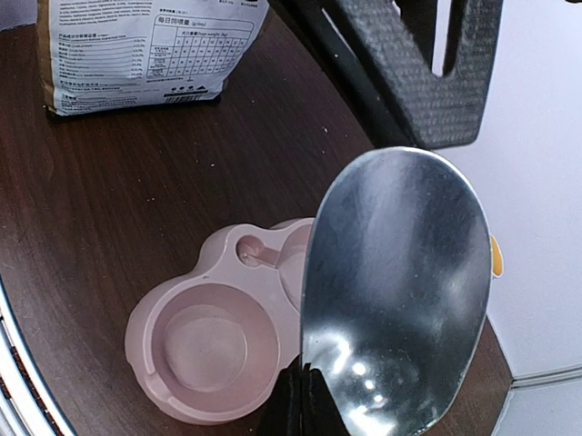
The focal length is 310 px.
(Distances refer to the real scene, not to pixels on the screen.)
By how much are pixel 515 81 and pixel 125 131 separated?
650 millimetres

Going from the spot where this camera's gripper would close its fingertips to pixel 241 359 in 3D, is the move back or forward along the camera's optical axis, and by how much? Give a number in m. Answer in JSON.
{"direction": "forward", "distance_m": 0.210}

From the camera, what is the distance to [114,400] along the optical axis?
0.22m

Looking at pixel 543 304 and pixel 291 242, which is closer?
pixel 291 242

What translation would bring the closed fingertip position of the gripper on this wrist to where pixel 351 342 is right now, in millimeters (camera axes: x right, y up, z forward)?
(18, 9, 11)

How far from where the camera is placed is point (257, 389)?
0.26m

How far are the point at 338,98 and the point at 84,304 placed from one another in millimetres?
574

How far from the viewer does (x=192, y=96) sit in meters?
0.37

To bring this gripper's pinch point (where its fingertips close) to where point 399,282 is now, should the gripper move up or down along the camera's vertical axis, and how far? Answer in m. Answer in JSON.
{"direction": "up", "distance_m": 0.031}

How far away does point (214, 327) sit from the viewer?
0.30m

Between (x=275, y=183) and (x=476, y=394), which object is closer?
(x=275, y=183)

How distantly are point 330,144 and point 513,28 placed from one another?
0.43 meters

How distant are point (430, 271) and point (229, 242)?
0.23 metres

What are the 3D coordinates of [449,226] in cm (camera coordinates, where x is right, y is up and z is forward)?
(5.4, -0.4, 10.0)

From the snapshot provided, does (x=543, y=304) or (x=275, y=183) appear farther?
(x=543, y=304)

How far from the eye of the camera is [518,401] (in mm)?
541

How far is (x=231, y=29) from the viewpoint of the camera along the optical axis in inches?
11.56

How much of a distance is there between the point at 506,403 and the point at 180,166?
87.4 cm

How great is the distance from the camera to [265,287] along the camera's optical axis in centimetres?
30.2

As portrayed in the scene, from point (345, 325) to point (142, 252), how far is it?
26.7 cm

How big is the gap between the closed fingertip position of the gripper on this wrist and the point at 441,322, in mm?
54

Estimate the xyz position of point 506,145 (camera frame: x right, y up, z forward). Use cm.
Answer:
(41.1, 13.7, 49.5)

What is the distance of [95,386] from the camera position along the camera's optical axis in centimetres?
21.8

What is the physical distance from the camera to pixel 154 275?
11.64 inches

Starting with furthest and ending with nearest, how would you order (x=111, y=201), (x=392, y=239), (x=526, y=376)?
(x=526, y=376) → (x=111, y=201) → (x=392, y=239)

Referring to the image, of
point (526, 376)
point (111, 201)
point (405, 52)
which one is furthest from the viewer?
point (526, 376)

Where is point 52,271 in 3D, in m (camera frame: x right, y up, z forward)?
(-0.242, -0.055, 0.238)
